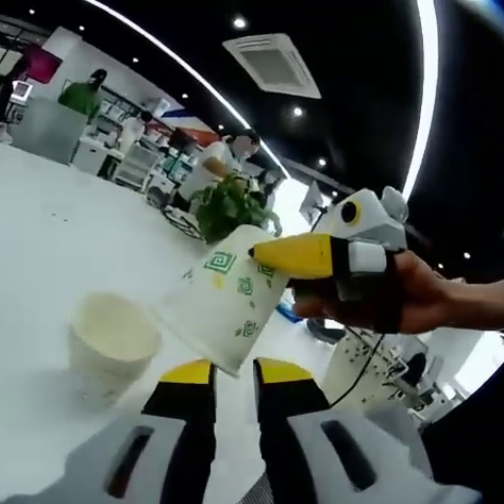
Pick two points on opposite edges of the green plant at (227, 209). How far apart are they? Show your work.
True span ≈ 23.8 cm
Endpoints: (198, 220), (257, 200)
Span in the image = √((257 − 198)² + (220 − 200)²) = 62 px
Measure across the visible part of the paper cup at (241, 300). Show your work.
True span ≈ 5.3 cm
Endpoints: (199, 262), (265, 321)
Span in the image = √((265 − 199)² + (321 − 262)²) = 89 px
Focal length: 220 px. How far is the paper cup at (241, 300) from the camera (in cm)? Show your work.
Distance from the camera = focal length × true span / span in the image = 220 × 5.3 / 89 = 13.1 cm
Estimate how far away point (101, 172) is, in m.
2.426
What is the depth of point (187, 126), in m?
4.944
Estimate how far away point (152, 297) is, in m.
0.416
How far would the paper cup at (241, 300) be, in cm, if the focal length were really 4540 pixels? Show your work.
Distance from the camera = focal length × true span / span in the image = 4540 × 5.3 / 89 = 270.4 cm
